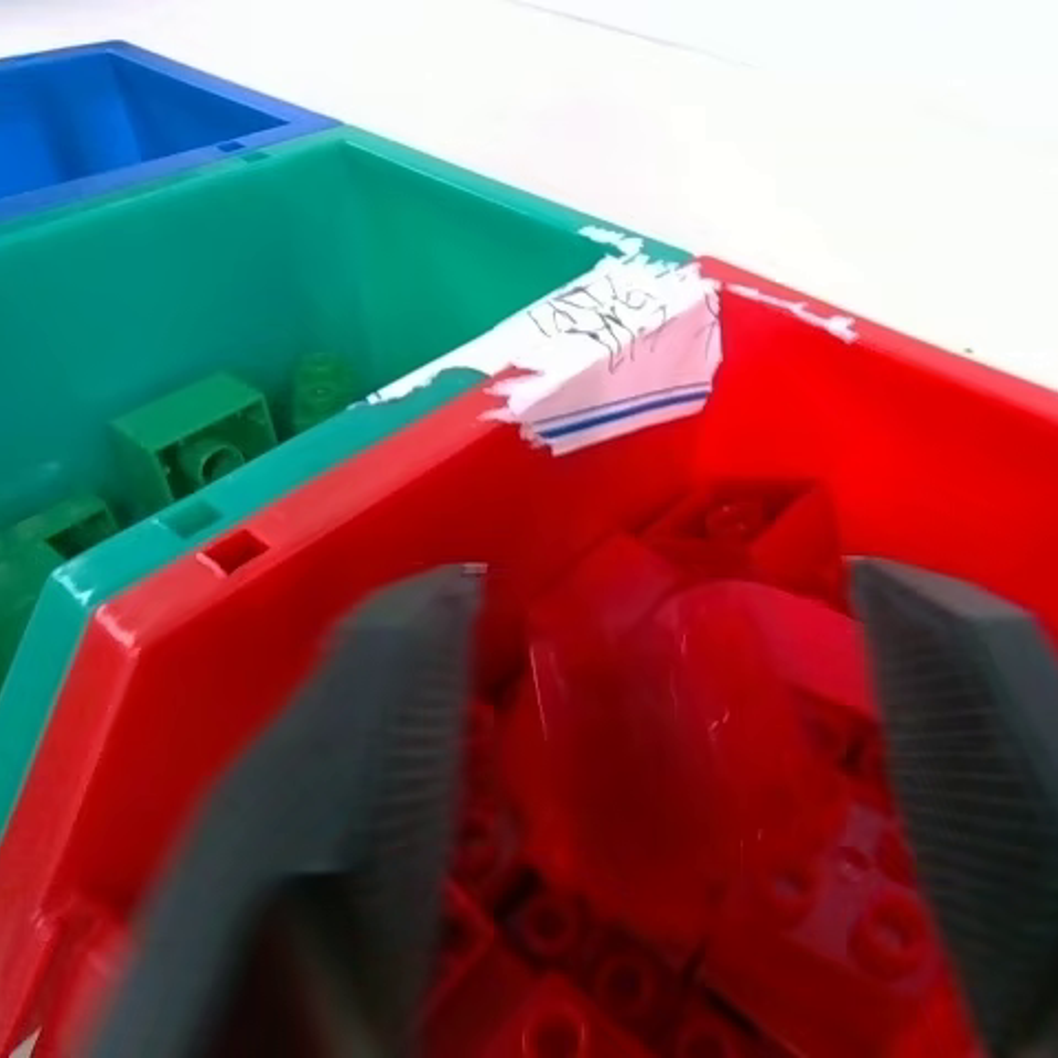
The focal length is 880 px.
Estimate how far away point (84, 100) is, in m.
0.29
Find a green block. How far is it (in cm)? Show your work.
Position in the image: (201, 430)
Opposite edges: (127, 469), (266, 402)
Apparent size = √((266 - 127)² + (469 - 402)²) = 154 px
Physical size ≈ 3.7 cm
Distance = focal length × physical size / apparent size = 880 × 3.7 / 154 = 21.1 cm
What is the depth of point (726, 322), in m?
0.19
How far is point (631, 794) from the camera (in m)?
0.14
